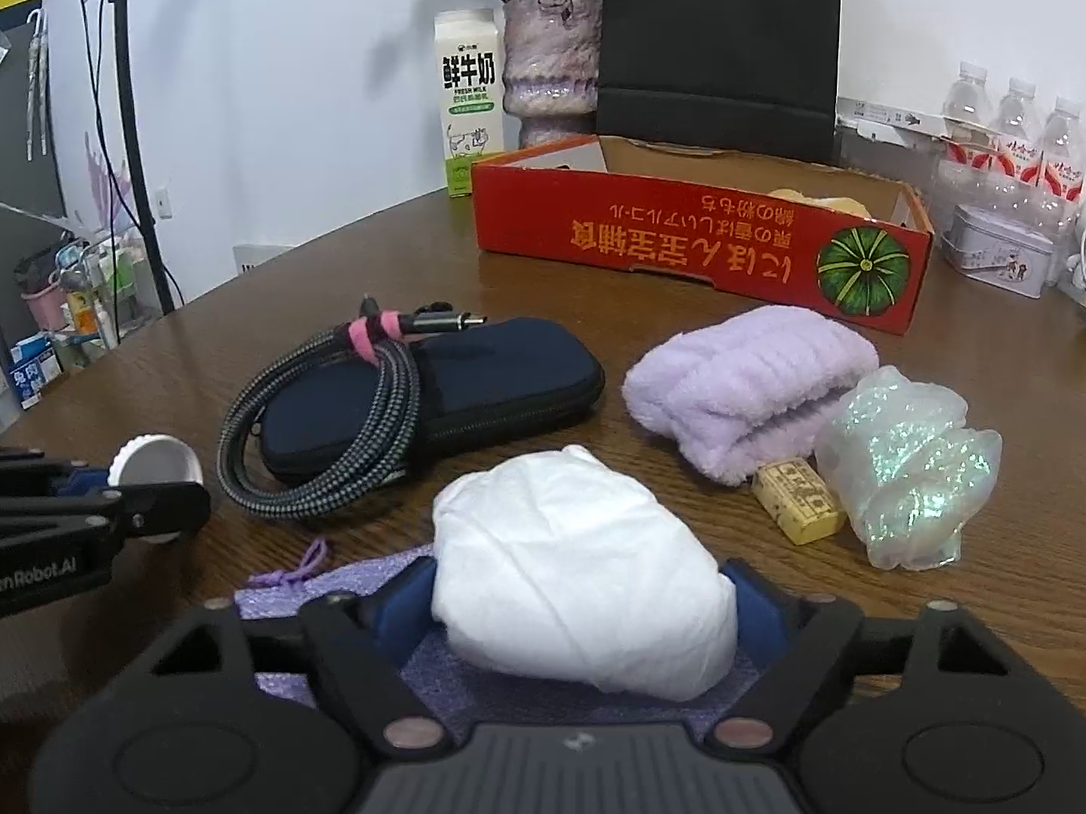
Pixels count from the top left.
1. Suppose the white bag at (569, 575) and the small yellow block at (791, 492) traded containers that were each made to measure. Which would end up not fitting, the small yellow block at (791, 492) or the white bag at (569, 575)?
The white bag
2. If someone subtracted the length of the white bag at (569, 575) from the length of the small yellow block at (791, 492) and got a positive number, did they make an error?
Yes
